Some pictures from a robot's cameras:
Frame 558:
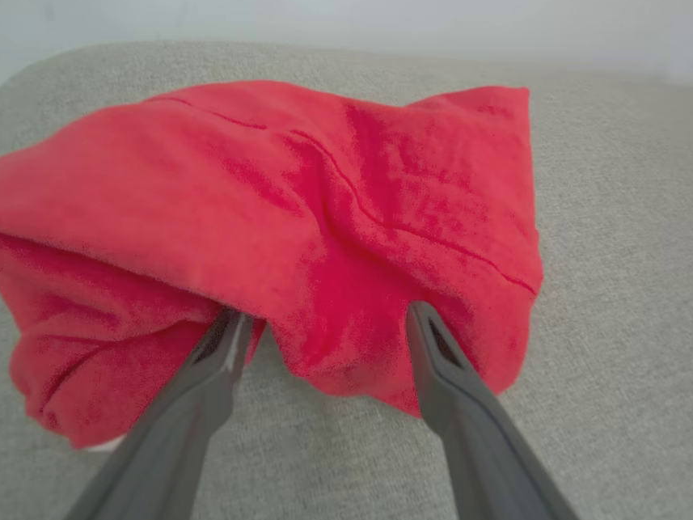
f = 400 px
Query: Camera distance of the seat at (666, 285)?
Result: 199 millimeters.
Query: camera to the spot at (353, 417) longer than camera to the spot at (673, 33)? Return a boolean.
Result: False
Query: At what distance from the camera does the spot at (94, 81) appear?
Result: 208 millimeters.
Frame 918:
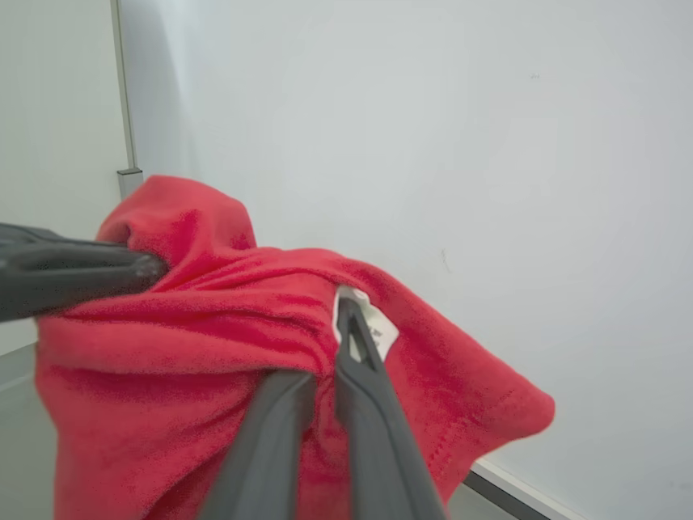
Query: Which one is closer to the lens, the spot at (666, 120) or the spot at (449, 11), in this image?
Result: The spot at (666, 120).
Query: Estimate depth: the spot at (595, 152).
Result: 432 millimeters.
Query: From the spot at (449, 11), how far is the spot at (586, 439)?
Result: 576 millimeters.
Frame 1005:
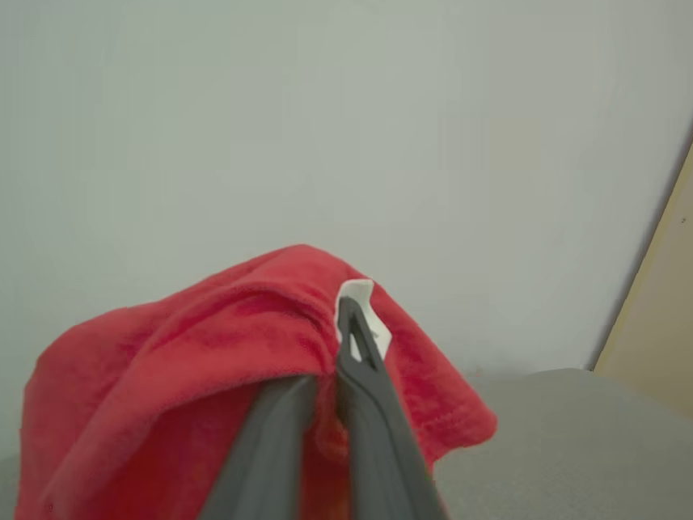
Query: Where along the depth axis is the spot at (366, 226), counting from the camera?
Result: 570 millimeters.
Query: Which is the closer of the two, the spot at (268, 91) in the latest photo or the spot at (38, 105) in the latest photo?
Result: The spot at (38, 105) in the latest photo.
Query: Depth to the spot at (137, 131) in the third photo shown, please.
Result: 400 millimeters.
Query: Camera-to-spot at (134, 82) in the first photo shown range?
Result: 212 millimeters.
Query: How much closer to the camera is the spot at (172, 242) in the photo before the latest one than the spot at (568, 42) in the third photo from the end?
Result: 356 millimeters.
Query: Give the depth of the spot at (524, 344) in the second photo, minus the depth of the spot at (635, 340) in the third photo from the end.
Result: 364 millimeters.
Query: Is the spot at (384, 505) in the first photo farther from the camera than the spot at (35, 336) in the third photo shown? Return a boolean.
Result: False
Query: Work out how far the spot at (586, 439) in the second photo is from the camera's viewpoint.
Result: 522 millimeters.
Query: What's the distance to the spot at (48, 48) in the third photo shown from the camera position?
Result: 346 millimeters.
